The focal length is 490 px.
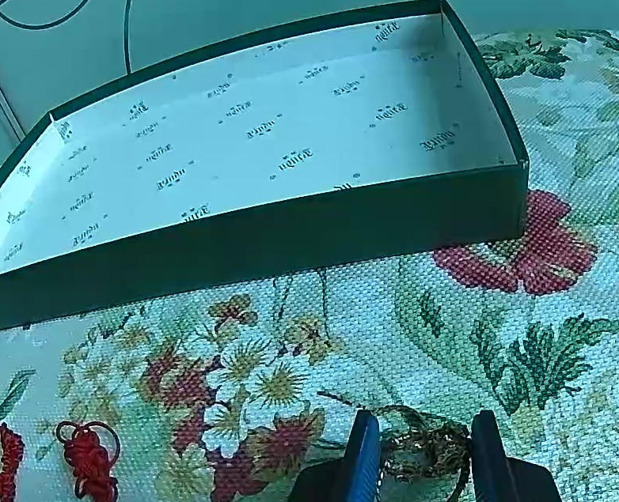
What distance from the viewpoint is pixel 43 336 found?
21.7 cm

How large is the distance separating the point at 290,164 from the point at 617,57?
0.755 ft

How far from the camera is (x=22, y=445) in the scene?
17.3 cm

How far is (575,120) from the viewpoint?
8.63 inches

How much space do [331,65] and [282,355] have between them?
0.762 feet

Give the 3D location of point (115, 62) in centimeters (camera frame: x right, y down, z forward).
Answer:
(-18.8, -17.6, 40.9)

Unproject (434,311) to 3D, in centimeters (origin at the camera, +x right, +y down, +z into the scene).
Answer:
(4.2, 2.0, 16.1)

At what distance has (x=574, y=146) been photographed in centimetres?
20.4

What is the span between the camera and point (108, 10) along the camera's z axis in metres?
0.373

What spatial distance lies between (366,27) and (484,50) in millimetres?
82

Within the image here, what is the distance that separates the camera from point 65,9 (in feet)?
1.211

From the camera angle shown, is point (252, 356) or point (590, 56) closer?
point (252, 356)

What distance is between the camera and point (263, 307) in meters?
0.185

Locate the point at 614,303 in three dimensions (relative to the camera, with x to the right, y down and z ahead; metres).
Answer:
(0.102, 0.016, 0.140)

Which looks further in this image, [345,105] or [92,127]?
[92,127]

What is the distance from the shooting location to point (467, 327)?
0.152 m

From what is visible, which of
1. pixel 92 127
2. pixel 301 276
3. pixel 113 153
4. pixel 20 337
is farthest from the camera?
pixel 92 127

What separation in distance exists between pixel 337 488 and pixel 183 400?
0.096m

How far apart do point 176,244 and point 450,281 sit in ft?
0.335

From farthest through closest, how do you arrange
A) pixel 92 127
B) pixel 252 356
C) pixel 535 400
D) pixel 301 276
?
pixel 92 127
pixel 301 276
pixel 252 356
pixel 535 400

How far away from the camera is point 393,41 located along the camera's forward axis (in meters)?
0.319

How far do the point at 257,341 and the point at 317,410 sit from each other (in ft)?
0.125

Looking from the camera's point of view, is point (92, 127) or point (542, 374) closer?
point (542, 374)
